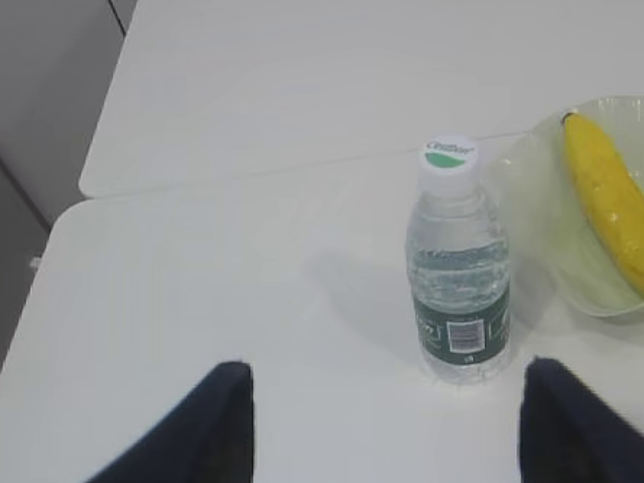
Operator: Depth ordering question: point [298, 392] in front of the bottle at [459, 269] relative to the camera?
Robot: No
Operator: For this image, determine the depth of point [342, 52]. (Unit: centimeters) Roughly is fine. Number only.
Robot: 73
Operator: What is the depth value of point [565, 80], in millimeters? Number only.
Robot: 633
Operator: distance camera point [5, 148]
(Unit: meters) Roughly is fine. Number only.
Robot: 1.38
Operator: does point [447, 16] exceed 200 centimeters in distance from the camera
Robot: No
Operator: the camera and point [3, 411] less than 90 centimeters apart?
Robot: Yes
